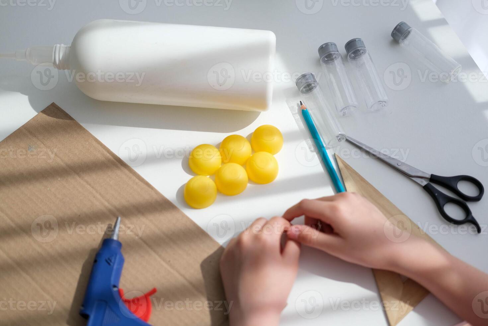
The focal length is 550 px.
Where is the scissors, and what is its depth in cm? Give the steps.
Position in the image: (432, 189)
Edge pixels: (345, 136), (480, 228)
Size in pixels = √((480 − 345)² + (228 − 136)²) = 163 px
Real size ≈ 16.7 cm
Distance from the camera = focal length × real size / size in pixels = 550 × 16.7 / 163 = 56.3 cm
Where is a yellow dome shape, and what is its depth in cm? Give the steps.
Position in the image: (267, 139)
Edge pixels: (251, 137), (282, 141)
Size in pixels = √((282 − 251)² + (141 − 137)²) = 31 px
Real size ≈ 3.3 cm
Distance from the camera = focal length × real size / size in pixels = 550 × 3.3 / 31 = 58.5 cm
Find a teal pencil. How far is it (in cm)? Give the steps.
Position in the image: (321, 148)
Edge pixels: (300, 100), (341, 191)
Size in pixels = √((341 − 300)² + (191 − 100)²) = 100 px
Real size ≈ 10.5 cm
Distance from the camera = focal length × real size / size in pixels = 550 × 10.5 / 100 = 57.8 cm
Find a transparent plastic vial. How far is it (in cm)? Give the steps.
Position in the image: (320, 110)
Edge pixels: (302, 74), (337, 144)
Size in pixels = √((337 − 302)² + (144 − 74)²) = 78 px
Real size ≈ 8.6 cm
Distance from the camera = focal length × real size / size in pixels = 550 × 8.6 / 78 = 60.6 cm
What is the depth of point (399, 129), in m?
0.603
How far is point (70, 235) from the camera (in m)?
0.537
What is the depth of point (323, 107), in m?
0.612
